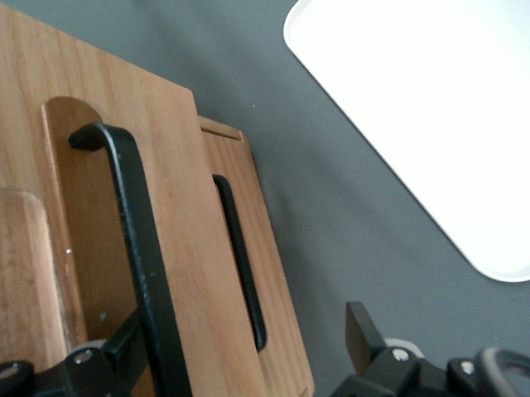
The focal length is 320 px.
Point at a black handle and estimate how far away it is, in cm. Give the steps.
Position in the image: (224, 186)
Edges: (220, 175), (263, 347)
Apparent span = √((263 − 220)² + (347 − 175)²) = 177 px
Real span ≈ 15.9 cm
Depth = focal length × real span / apparent span = 320 × 15.9 / 177 = 28.7 cm
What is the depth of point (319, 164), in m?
0.390
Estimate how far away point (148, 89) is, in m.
0.220
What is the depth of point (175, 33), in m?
0.492
